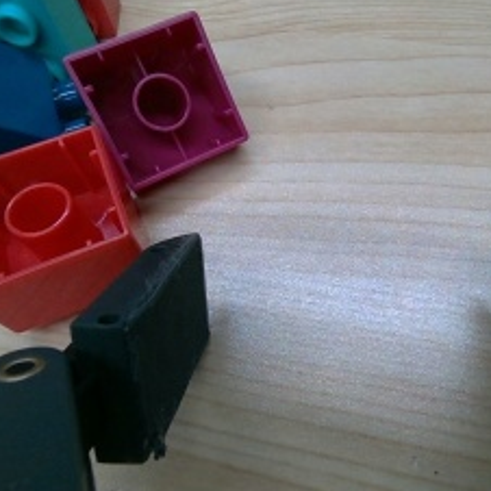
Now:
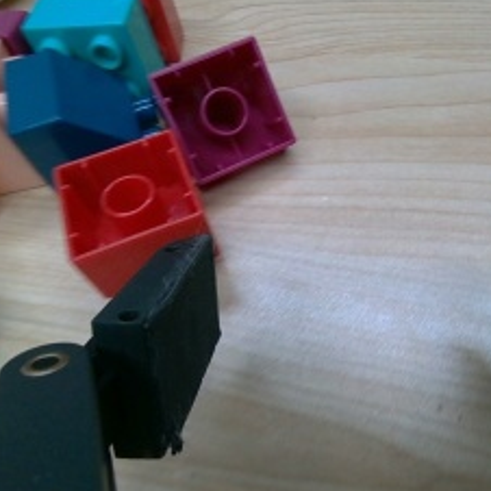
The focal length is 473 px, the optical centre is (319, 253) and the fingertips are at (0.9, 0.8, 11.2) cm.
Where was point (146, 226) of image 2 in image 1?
[60, 250]
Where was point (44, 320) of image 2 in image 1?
out of view
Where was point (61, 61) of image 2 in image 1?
out of view
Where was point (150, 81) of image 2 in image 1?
[67, 65]
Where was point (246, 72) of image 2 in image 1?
[189, 55]
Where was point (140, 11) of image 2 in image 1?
out of view
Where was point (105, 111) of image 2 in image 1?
[13, 100]
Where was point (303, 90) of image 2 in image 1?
[258, 74]
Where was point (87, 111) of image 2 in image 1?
out of view
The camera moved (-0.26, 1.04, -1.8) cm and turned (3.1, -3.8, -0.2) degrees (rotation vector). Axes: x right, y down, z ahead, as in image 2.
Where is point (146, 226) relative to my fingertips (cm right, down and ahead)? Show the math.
Same point in image 1: (60, 250)
Lens distortion: small
Corrected for the turn = (60, 250) rotated by (-3.1, 3.8, 0.2) degrees = (99, 274)
Parallax in y = 274 - 226 = 48 px
Pixels from centre = 274 - 253 = 21 px
Depth = (focal length · move down - pixels from centre · move ahead) / parallax = (473 · 1.04 - 21 · (-1.8)) / 48 = (491.92 - (-37.8)) / 48 = 529.72 / 48 = 11.0 cm
Right of the camera = (x - centre x) · depth / focal length = (146 - 319) · 11.0 / 473 = -4.0 cm
Down from the camera = (y - centre y) · depth / focal length = (226 - 253) · 11.0 / 473 = -0.6 cm
Offset = (right, down, depth) - fingertips = (-4.0, -0.6, 11.0) - (0.9, 0.8, 11.2) = (-4.9, -1.4, -0.2) cm
Between the fingers? maybe
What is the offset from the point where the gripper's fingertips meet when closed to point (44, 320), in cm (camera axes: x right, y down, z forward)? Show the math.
Same point in image 1: out of view, so can't triangulate
Depth ≈ 12.3 cm
Right of the camera = (x - centre x) · depth / focal length = (44 - 319) · 12.3 / 473 = -7.2 cm
Down from the camera = (y - centre y) · depth / focal length = (320 - 253) · 12.3 / 473 = 1.7 cm
Offset = (right, down, depth) - fingertips = (-7.2, 1.7, 12.3) - (0.9, 0.8, 11.2) = (-8.1, 0.9, 1.1) cm
Between the fingers? no
